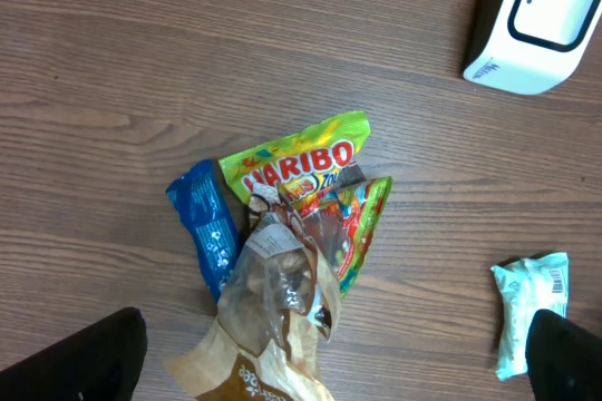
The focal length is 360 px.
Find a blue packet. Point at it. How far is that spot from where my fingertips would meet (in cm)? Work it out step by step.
Where the fingertips would meet: pixel (328, 329), depth ≈ 9.5 cm
Blue packet: pixel (194, 195), depth ≈ 30.2 cm
Ahead = object depth - fingertip depth = 30.2 - 9.5 = 20.7 cm
Right of the fingertips ≈ -11.4 cm
Down from the fingertips ≈ -3.9 cm
Distance = sqrt(ahead^2 + right^2 + down^2) = sqrt(20.7^2 + (-11.4)^2 + (-3.9)^2) = 24.0 cm
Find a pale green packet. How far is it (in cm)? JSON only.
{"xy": [532, 279], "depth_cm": 36.0}
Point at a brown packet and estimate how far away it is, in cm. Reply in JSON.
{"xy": [252, 362], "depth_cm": 27.1}
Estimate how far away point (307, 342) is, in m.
0.279
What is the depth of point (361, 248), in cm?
33.5
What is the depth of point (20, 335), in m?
0.339
